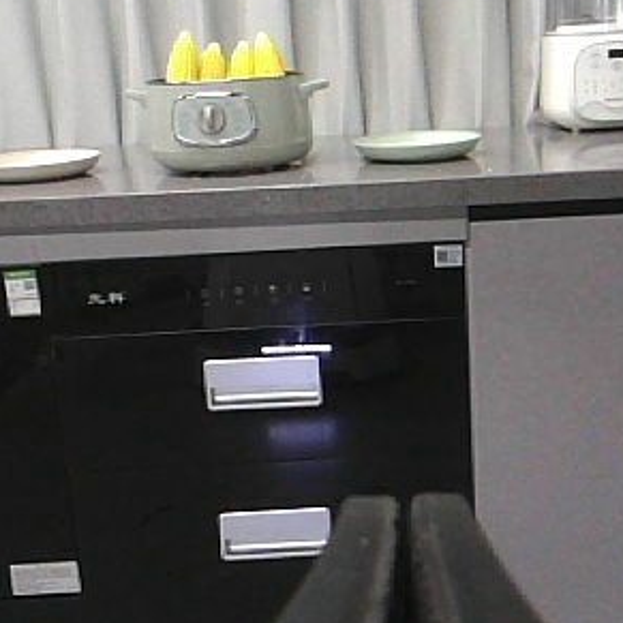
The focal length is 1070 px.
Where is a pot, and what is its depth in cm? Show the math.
Pixel: (223, 123)
Edge pixels: (143, 128), (308, 120)
Span in the image = √((308 - 143)² + (128 - 120)²) = 165 px
Physical span ≈ 23.6 cm
Distance from the camera = focal length · physical span / span in the image = 1070 · 23.6 / 165 = 153.0 cm
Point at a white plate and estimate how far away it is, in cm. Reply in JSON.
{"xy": [13, 165], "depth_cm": 158.7}
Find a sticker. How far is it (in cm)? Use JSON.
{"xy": [18, 283], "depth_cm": 144.7}
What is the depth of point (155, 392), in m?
1.497
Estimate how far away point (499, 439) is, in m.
1.522
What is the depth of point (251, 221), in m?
1.429
